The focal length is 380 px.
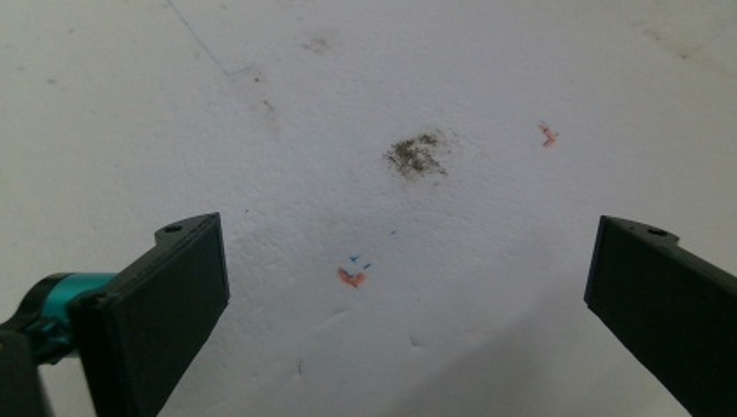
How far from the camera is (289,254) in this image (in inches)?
5.02

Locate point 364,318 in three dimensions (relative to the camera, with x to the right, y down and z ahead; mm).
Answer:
(-1, 35, 118)

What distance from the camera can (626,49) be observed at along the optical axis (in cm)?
18.1

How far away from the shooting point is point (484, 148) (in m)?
0.150

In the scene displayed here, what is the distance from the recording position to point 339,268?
4.95 inches

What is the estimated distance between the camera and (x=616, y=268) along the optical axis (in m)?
0.086

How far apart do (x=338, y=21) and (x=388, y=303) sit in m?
0.138

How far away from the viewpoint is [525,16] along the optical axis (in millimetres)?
190

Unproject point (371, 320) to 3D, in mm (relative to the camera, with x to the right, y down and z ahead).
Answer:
(1, 35, 118)

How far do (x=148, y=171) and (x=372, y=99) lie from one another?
0.092 metres

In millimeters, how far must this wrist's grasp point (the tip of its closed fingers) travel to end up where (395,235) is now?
18

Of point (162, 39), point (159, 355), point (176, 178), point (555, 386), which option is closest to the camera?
point (159, 355)

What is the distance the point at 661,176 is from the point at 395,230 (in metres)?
0.109

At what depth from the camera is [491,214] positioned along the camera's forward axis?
137mm

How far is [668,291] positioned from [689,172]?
0.107 metres

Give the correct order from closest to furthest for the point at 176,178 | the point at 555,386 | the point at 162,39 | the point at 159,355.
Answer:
the point at 159,355
the point at 555,386
the point at 176,178
the point at 162,39

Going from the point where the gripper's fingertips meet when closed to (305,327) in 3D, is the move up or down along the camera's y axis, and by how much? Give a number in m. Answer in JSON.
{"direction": "down", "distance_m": 0.029}

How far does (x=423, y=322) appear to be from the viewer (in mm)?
119

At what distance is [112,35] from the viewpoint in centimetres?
17.3

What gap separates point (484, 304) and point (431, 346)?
0.072ft

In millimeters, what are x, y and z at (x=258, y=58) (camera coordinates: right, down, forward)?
(-50, -68, 170)

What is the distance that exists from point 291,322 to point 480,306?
60 mm

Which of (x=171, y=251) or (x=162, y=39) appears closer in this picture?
(x=171, y=251)

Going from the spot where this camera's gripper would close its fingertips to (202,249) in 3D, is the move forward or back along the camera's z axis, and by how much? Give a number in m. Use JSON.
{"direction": "back", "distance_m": 0.032}

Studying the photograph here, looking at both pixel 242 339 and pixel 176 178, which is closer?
pixel 242 339

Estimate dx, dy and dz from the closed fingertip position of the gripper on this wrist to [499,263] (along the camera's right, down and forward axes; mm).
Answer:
(35, 11, 15)

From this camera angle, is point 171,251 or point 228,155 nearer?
point 171,251
